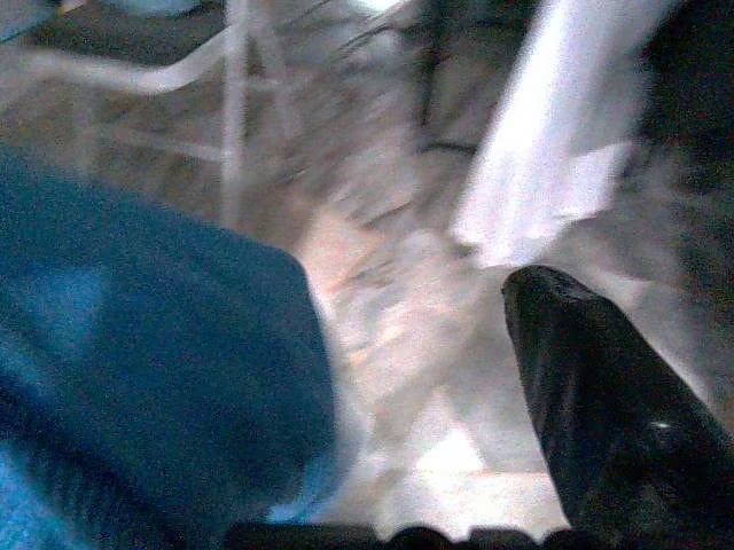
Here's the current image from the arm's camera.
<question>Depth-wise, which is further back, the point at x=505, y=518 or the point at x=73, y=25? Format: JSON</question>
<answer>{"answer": "point at x=73, y=25"}</answer>
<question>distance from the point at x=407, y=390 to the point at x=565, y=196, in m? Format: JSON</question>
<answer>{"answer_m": 0.455}</answer>
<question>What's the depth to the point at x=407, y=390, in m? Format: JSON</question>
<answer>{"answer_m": 0.856}</answer>
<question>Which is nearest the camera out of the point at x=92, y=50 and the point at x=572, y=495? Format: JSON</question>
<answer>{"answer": "point at x=572, y=495"}</answer>
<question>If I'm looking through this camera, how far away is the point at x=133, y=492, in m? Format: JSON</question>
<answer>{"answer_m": 0.064}</answer>
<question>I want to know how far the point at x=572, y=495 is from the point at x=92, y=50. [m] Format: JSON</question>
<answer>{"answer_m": 1.040}</answer>
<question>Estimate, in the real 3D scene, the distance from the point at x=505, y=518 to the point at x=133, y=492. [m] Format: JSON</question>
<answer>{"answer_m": 0.813}</answer>
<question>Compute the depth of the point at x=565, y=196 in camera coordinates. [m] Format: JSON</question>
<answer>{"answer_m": 0.837}</answer>
